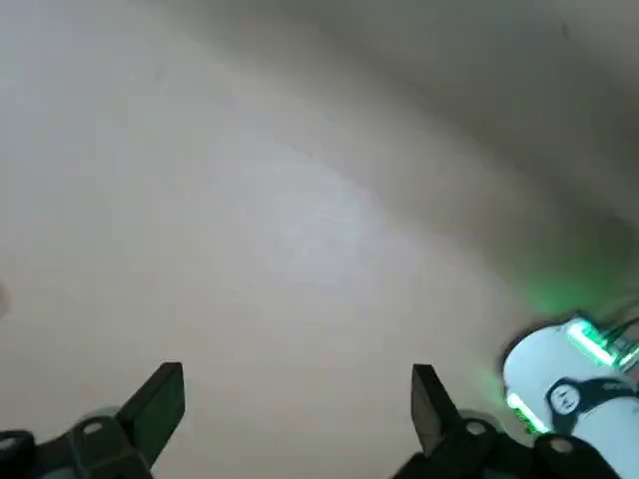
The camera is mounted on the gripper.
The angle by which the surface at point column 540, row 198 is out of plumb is 90°.
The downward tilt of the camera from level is 67°.
